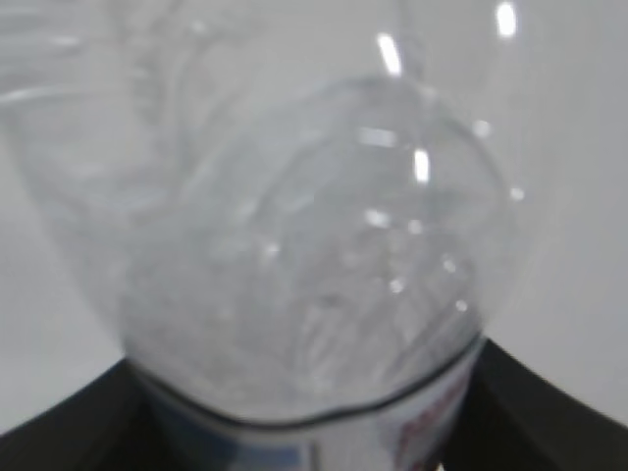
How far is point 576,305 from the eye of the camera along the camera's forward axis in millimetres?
278

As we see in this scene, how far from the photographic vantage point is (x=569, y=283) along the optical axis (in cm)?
28.0

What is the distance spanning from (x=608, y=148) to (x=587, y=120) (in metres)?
0.021

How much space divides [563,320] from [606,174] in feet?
0.297

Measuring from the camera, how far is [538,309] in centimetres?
27.8

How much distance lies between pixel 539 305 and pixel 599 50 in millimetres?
161

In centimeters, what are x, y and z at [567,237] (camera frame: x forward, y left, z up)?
(28.4, -14.7, -1.2)

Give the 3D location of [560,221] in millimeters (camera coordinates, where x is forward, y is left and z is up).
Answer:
(285, -144, -2)

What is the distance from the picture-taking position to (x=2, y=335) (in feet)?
0.830

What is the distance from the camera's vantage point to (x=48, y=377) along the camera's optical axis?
25.1 cm

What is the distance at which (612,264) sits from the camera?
28.0 centimetres

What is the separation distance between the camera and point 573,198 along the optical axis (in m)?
0.288

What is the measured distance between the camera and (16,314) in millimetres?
254

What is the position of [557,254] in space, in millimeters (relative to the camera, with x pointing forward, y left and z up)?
(282, -140, -21)

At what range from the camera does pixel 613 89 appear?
29.4 centimetres

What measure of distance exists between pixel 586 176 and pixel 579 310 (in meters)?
0.079
